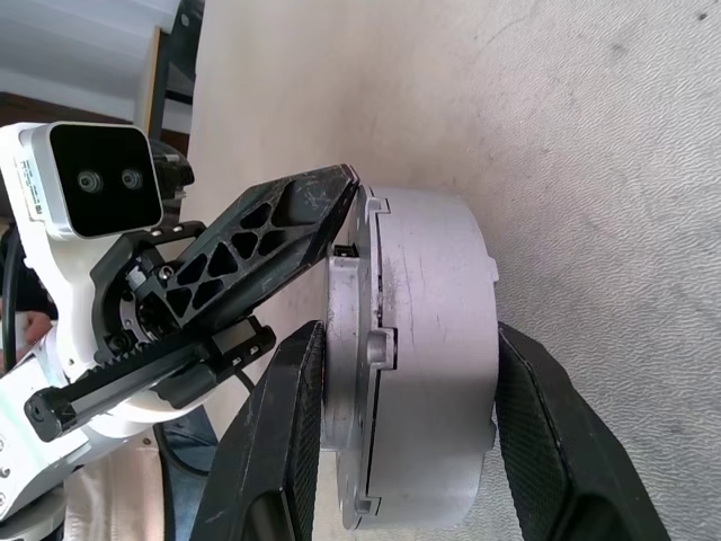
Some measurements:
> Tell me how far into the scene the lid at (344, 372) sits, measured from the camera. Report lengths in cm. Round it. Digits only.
9
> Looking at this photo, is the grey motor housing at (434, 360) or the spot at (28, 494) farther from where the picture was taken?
spot at (28, 494)
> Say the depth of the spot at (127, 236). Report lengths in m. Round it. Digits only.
0.14
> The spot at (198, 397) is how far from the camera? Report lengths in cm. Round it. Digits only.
15
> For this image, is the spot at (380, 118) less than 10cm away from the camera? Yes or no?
No.
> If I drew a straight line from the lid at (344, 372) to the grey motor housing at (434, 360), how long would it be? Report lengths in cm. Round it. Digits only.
2
